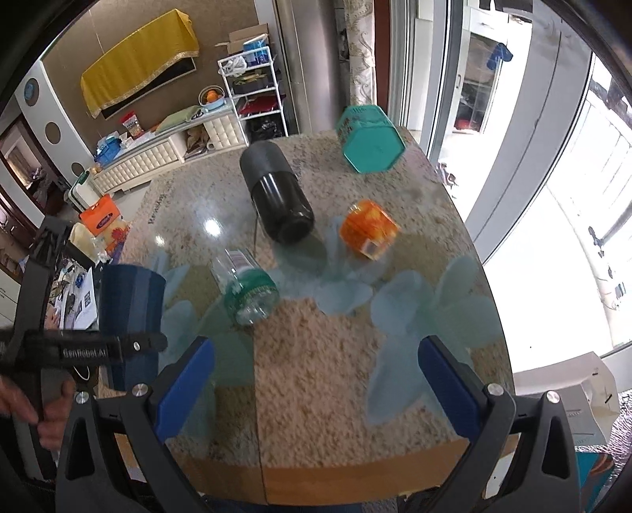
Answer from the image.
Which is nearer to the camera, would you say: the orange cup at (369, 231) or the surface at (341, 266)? orange cup at (369, 231)
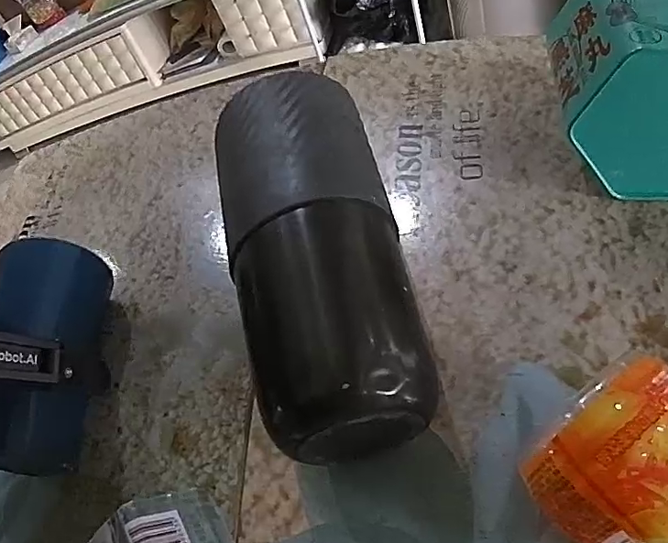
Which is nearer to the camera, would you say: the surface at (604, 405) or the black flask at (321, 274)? surface at (604, 405)
